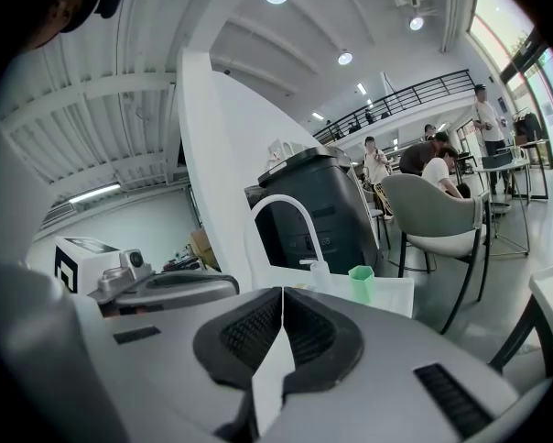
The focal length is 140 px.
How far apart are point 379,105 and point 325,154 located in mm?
5884

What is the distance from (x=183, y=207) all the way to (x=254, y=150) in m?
2.418

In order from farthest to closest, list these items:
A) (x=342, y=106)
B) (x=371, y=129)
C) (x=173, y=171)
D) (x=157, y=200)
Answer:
(x=342, y=106), (x=371, y=129), (x=157, y=200), (x=173, y=171)

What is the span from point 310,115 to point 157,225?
21.952 ft

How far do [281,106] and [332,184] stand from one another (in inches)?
232.82

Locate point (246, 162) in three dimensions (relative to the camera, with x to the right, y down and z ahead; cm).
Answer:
(-42.4, -82.3, 183.4)

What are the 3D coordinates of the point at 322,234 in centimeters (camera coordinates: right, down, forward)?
(24.7, 7.0, 71.2)

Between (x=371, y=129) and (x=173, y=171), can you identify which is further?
(x=371, y=129)

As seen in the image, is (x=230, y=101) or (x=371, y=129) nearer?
(x=230, y=101)

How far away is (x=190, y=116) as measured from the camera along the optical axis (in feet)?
1.956

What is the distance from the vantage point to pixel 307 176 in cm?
68.2

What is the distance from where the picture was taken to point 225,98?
5.669 ft

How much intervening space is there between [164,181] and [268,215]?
360.2cm

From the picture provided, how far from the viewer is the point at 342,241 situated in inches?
26.05

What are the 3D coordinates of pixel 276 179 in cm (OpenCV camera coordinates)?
(-0.4, -25.9, 82.5)

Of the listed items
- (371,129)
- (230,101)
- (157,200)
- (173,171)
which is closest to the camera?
(230,101)

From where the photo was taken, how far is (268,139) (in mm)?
2183

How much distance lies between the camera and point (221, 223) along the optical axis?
2.201ft

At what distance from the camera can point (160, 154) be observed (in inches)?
80.37

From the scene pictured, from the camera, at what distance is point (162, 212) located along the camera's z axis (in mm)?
2825

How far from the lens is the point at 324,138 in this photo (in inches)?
210.28

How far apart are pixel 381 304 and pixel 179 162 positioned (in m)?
3.422
